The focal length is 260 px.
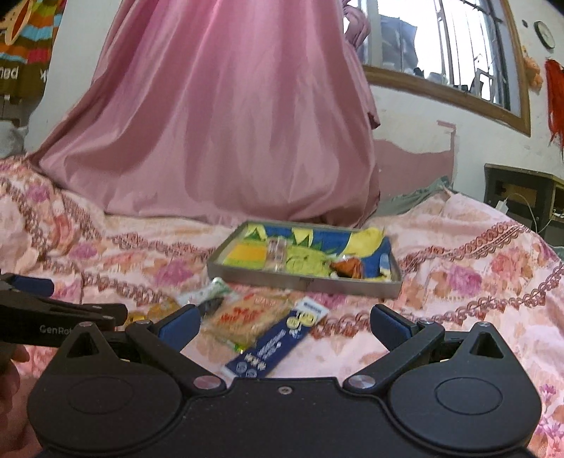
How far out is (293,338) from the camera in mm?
323

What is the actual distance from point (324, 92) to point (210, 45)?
0.42 m

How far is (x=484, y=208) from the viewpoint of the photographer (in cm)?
55.0

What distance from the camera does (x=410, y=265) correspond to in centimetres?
51.0

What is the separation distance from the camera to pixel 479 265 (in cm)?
44.9

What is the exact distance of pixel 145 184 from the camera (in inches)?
29.65

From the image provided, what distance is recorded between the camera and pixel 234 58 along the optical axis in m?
0.66

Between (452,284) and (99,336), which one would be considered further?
(452,284)

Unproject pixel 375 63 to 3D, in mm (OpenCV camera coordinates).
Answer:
(343, -686, 794)

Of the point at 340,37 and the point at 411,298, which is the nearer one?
the point at 411,298

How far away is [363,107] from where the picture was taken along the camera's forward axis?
0.62 m

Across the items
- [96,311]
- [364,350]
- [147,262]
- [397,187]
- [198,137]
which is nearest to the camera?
[96,311]

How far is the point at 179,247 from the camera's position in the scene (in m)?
0.56

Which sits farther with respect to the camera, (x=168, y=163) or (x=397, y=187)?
(x=397, y=187)

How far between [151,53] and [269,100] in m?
0.43

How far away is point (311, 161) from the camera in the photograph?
785 millimetres

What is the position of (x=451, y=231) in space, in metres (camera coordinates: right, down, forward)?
(0.400, -0.027, 0.543)

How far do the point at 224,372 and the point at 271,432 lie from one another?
26.3 cm

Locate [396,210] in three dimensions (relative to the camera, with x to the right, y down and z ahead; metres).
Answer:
(0.390, -0.114, 0.863)

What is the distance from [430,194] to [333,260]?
1.797 feet

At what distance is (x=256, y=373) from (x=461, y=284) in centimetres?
39.2

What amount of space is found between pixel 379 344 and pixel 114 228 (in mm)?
706

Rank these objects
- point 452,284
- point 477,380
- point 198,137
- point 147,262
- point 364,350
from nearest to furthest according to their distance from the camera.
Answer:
point 477,380
point 364,350
point 452,284
point 147,262
point 198,137
